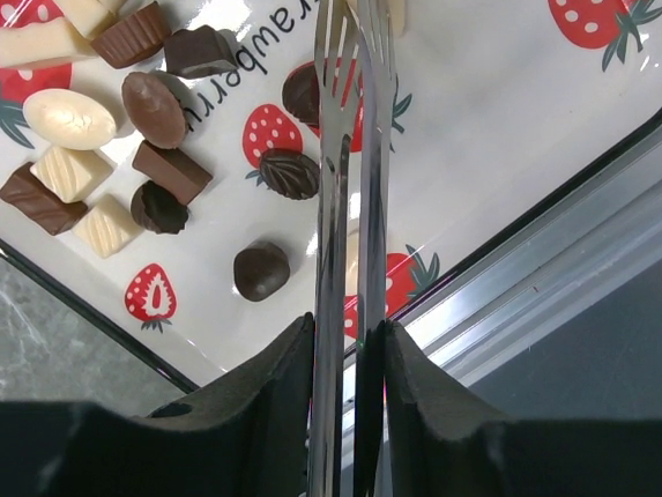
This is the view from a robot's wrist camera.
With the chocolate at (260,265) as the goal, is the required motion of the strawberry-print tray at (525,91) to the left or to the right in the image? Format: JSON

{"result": "left"}

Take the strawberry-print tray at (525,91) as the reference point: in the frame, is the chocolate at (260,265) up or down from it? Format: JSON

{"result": "down"}

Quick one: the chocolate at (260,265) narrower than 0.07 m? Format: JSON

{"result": true}

